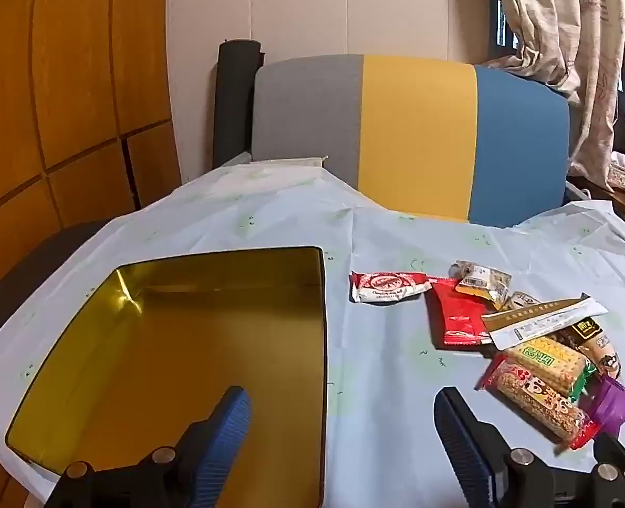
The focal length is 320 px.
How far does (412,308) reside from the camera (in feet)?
1.072

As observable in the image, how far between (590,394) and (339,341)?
264mm

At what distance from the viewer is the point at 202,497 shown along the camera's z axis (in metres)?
0.060

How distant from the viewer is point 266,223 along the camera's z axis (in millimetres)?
513

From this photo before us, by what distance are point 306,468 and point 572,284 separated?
17.43 inches

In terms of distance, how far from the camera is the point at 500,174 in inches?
36.30

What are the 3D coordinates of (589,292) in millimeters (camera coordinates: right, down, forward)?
(409, 40, 346)

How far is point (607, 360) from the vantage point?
210 mm

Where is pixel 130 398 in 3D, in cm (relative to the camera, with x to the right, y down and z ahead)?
(-17.4, 12.6, 24.3)

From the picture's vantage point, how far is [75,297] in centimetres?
39.8

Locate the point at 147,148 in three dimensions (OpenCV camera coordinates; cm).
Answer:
(-70.9, -47.4, 121.0)

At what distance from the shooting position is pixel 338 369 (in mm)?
263

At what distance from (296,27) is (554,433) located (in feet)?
4.731

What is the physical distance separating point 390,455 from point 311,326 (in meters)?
0.149

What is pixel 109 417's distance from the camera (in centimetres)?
22.4

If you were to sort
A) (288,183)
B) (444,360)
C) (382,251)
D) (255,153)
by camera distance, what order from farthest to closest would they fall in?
(255,153)
(288,183)
(382,251)
(444,360)

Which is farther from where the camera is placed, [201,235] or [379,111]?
[379,111]

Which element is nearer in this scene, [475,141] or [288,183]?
[288,183]

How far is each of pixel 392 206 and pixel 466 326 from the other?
0.815 m

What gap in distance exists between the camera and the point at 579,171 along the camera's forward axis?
0.925 metres

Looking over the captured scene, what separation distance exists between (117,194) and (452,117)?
1.207 meters

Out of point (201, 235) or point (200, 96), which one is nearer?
point (201, 235)

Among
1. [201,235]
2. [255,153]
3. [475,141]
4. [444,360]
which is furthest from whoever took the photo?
[255,153]
